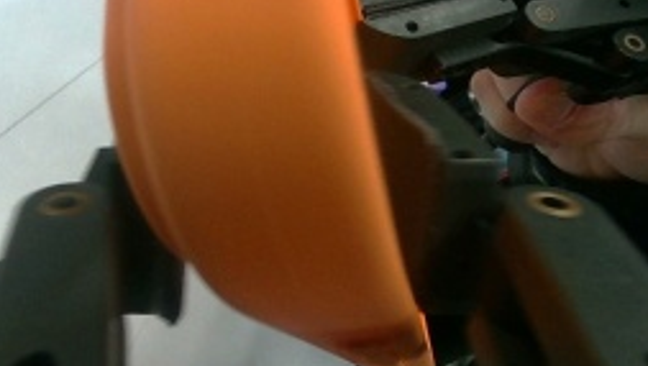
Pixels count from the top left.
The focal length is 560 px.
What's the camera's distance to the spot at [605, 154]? 205 millimetres
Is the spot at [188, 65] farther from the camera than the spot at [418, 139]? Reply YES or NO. NO
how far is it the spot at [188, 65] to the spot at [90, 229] 27 millimetres
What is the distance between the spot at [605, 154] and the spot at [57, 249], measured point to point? 190 millimetres
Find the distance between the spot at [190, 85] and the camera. 62 millimetres
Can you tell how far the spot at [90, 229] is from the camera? 71 millimetres
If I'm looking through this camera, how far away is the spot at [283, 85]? 62 millimetres
